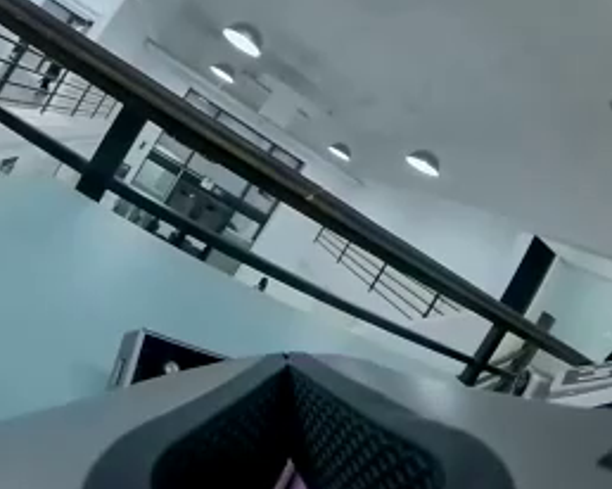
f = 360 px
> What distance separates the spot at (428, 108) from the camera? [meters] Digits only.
4.26
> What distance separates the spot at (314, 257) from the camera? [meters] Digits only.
7.08
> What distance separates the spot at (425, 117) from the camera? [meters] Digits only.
4.49
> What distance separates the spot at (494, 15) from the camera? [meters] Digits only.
2.50
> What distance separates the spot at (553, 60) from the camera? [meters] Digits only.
2.53
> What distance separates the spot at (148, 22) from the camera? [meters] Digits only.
4.93
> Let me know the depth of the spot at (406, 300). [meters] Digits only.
5.99
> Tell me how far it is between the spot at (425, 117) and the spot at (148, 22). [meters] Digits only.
4.75
